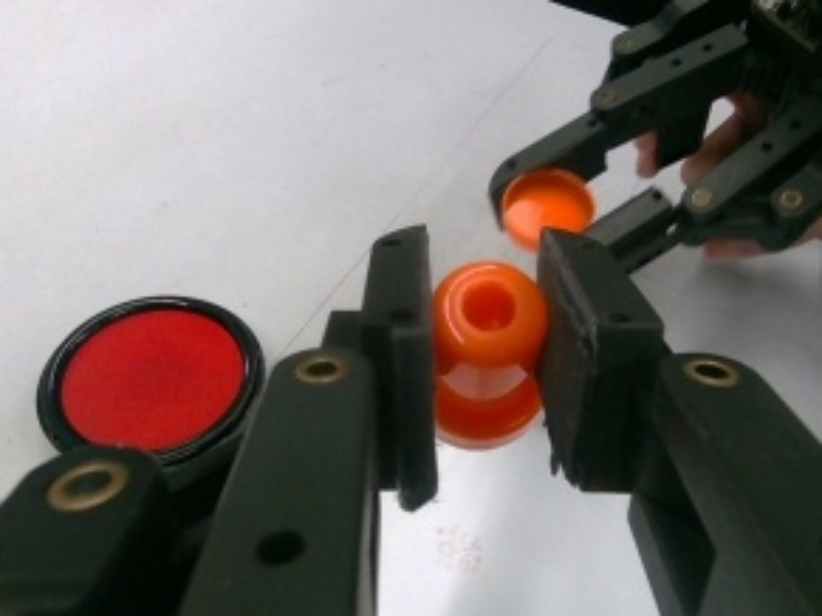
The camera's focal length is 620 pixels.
If the image were flipped top-to-bottom, would the red disc lie to the right or left of the orange knob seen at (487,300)?
left
A crop window is centered on the red disc. To re-center it on the orange knob, which way should it slide, left or right?
right
Suppose a radar at the camera lens pinged once. Would the echo off the orange knob arrive after the echo off the red disc?
no
Would a camera move just long enough to touch the red disc be too short to touch the orange knob?
no
